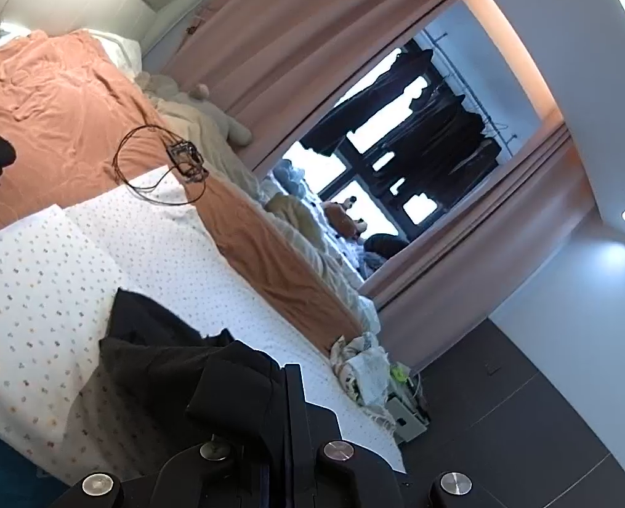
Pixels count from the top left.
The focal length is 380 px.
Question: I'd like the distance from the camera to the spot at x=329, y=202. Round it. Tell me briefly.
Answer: Roughly 9 feet from the viewpoint.

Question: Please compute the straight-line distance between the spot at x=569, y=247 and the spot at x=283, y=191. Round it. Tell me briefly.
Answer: Looks like 7 feet.

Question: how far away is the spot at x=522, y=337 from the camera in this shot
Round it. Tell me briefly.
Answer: That's 7 feet.

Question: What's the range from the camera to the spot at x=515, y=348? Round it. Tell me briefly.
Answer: It's roughly 7 feet from the lens.

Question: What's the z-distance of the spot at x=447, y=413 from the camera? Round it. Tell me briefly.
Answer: The camera is 7 feet from the spot at x=447, y=413.

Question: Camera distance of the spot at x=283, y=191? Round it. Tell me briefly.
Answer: About 7 feet from the camera.

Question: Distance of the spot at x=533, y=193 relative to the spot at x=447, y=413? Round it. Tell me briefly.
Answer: It comes to 5 feet.

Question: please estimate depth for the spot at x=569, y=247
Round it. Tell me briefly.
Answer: It's roughly 7 feet from the lens.

